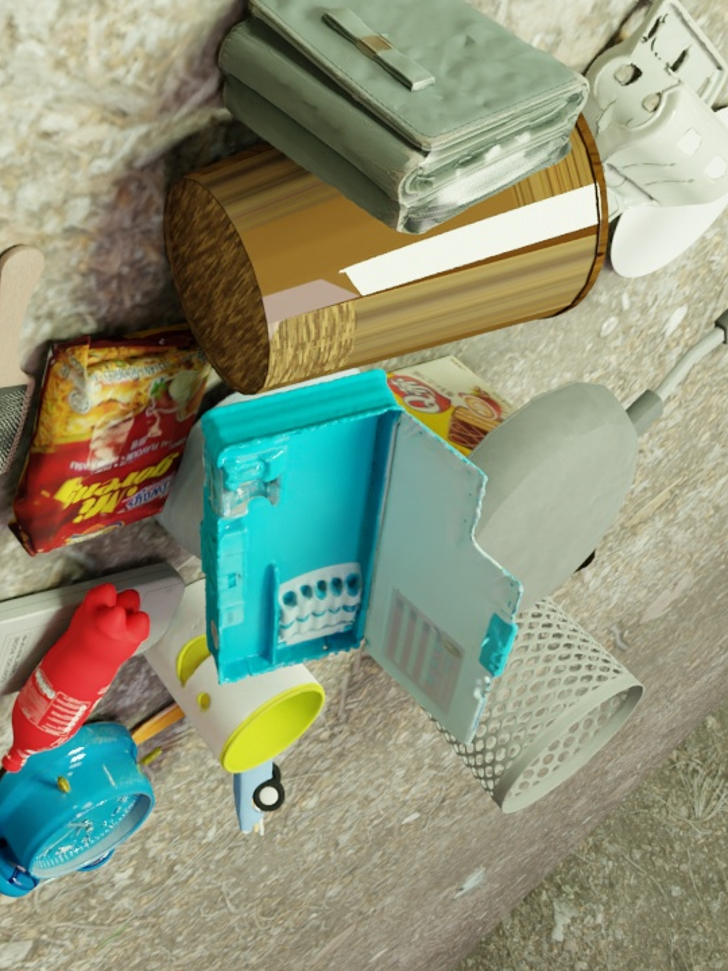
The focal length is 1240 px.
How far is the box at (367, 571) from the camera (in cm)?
64.4
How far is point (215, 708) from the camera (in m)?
0.787
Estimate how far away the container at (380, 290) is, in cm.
57.4
